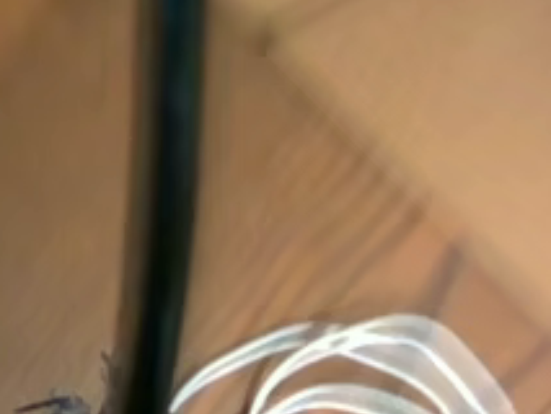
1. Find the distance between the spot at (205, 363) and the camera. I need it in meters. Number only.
0.33
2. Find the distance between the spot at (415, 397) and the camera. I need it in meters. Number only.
0.37
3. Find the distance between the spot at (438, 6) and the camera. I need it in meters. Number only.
0.28
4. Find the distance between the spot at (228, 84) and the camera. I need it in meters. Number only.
0.35
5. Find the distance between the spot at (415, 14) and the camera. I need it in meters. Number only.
0.29
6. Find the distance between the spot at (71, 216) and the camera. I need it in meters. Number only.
0.31
